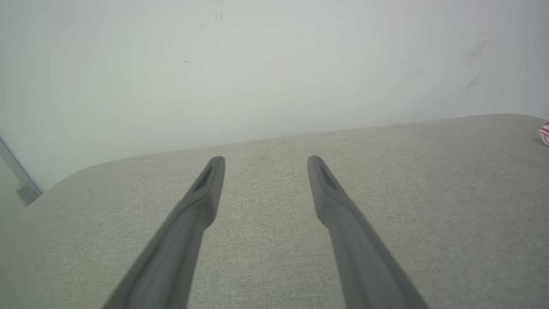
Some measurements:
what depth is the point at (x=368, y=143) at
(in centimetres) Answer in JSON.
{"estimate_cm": 38.7}
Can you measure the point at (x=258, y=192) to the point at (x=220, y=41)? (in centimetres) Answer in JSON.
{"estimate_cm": 41.9}
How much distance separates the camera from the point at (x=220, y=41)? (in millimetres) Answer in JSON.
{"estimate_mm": 524}
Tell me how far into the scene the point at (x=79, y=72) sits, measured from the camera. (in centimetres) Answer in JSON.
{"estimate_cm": 52.5}
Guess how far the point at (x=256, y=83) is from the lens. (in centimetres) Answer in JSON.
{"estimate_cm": 58.2}
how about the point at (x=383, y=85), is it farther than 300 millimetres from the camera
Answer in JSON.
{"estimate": true}
